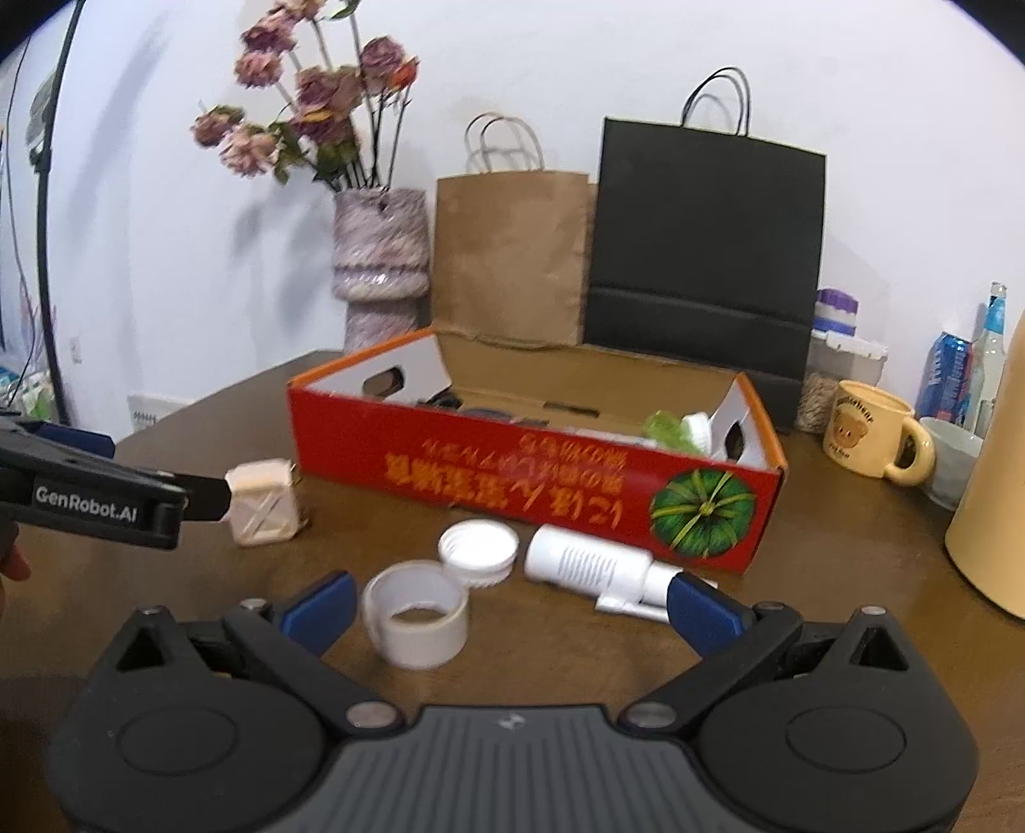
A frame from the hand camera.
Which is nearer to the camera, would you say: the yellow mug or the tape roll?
the tape roll
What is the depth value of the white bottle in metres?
0.229 m
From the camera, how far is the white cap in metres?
0.248 m
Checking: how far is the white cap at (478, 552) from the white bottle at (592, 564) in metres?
0.060 m
